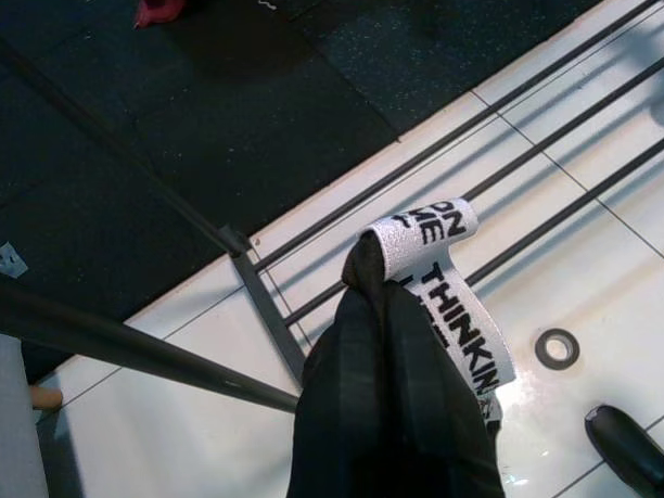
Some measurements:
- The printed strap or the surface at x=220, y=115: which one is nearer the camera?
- The printed strap
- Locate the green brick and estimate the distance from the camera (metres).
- I don't see a green brick.
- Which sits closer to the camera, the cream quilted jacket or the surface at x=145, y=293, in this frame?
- This photo doesn't show any cream quilted jacket.
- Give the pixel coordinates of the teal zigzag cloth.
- I can't see the teal zigzag cloth here.
